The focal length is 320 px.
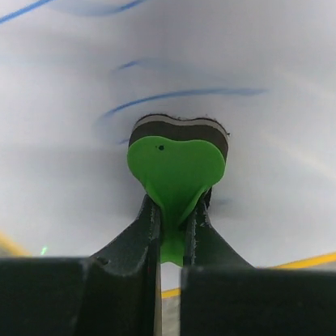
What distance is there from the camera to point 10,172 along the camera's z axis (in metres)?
0.156

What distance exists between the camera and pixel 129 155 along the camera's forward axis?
116 millimetres

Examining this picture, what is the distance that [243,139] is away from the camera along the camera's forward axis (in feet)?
0.408

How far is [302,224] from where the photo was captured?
0.155m

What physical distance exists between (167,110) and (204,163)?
0.080ft

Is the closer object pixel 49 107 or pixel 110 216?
pixel 49 107

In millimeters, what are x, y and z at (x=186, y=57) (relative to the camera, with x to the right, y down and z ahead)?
(7, -38, 109)

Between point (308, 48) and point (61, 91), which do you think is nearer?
point (308, 48)

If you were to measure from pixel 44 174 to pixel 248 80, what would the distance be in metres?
0.103

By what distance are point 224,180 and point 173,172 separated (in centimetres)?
3.2

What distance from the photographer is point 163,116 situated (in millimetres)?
120

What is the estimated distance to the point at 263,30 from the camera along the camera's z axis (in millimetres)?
99

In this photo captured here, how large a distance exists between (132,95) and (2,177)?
3.27 inches

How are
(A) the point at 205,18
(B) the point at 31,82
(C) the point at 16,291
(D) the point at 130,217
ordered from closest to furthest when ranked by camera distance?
(C) the point at 16,291, (A) the point at 205,18, (B) the point at 31,82, (D) the point at 130,217

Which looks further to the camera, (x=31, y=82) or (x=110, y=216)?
(x=110, y=216)

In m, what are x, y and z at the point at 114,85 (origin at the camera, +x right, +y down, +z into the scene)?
(-0.020, -0.030, 0.119)

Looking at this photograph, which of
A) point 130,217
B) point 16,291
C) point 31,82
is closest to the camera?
point 16,291

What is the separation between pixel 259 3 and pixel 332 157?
0.069 meters

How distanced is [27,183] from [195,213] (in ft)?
0.295

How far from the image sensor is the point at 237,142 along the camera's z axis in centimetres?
12.6

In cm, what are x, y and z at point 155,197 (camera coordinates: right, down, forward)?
(-0.4, 1.1, 12.3)

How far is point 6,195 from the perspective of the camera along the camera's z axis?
16.8 cm

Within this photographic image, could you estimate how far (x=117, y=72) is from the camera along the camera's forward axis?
4.52 inches
